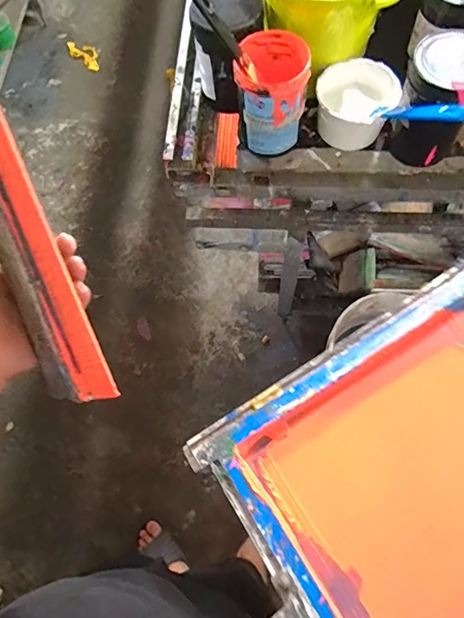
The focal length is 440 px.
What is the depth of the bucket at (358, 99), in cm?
71.5
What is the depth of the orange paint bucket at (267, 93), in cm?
69.5
